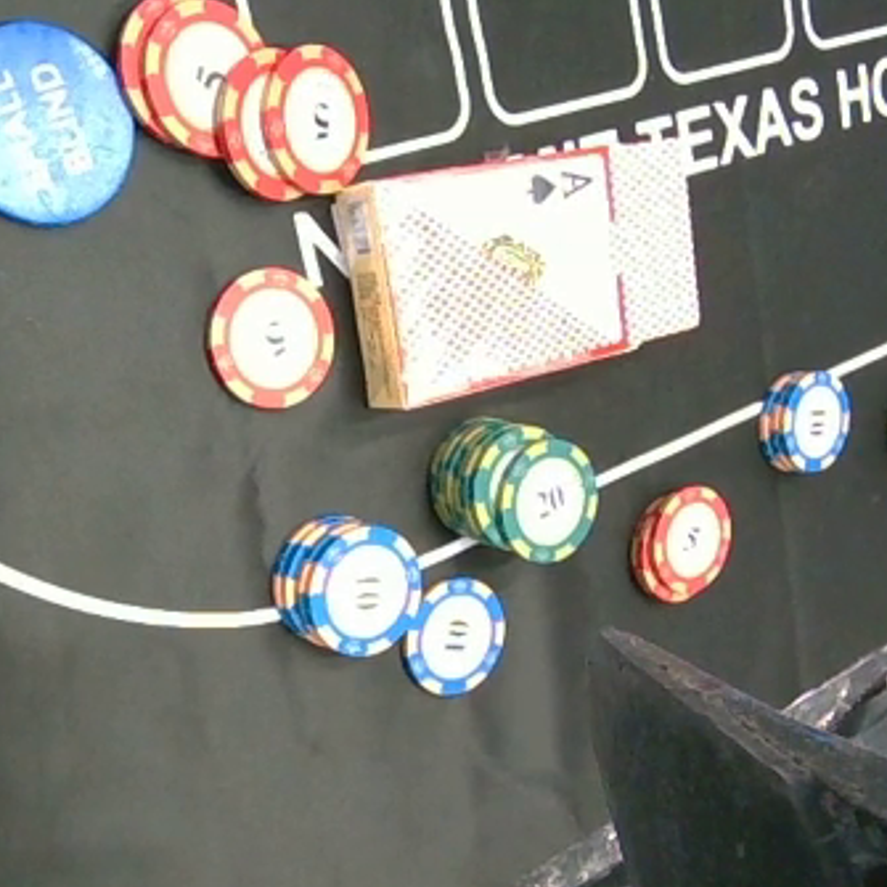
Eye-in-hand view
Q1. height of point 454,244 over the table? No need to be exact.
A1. 2 cm

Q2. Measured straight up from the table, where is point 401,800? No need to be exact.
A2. 0 cm

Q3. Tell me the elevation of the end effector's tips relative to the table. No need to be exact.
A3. 15 cm

